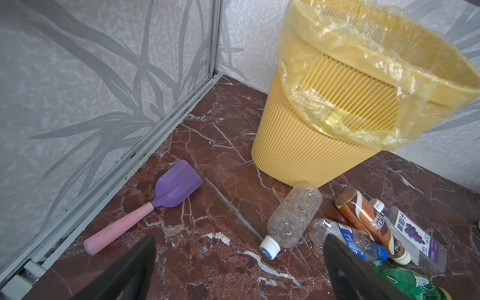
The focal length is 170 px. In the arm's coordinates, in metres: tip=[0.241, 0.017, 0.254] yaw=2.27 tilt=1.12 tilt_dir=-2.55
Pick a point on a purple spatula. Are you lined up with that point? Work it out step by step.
Purple spatula: pixel (179, 185)
Spot straight below the gripper: (205, 272)
Gap right in the picture ≈ -0.069 m
Gap up in the picture ≈ 0.135 m
Picture right, in the arm's axes = (cos(yaw), sin(yaw)) = (cos(2.27), sin(2.27)) = (-0.644, 0.765)
Picture up, in the arm's axes = (-sin(yaw), cos(yaw)) = (-0.765, -0.644)
Move = gap right * picture right + gap up * picture up = -0.069 * (-0.644, 0.765) + 0.135 * (-0.765, -0.644) = (-0.059, -0.140) m
Target = tip + move = (0.241, 0.017) + (-0.059, -0.140) = (0.182, -0.123) m
Distance to move = sqrt((-0.059)^2 + (-0.140)^2) = 0.152 m
Lined up (within 0.02 m)? 0.152 >= 0.02, so no
